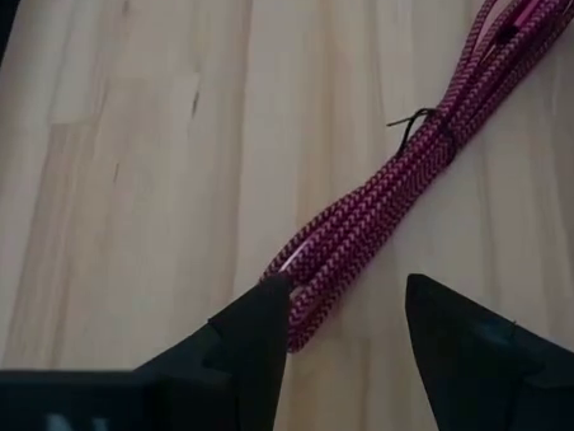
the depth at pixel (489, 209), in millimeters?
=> 139 millimeters
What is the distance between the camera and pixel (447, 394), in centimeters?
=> 7.9 centimeters
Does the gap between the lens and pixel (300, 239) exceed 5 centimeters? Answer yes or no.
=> yes
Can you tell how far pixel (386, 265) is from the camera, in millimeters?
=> 141 millimeters
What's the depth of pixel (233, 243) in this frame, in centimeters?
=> 15.8 centimeters
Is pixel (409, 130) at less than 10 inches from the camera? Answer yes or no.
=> yes
